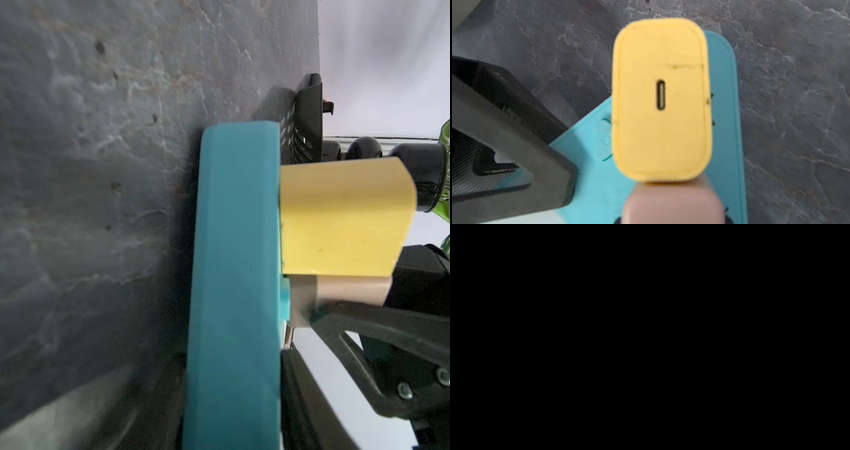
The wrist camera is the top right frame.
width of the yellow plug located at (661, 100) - 2.6cm
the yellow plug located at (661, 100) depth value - 7.3cm
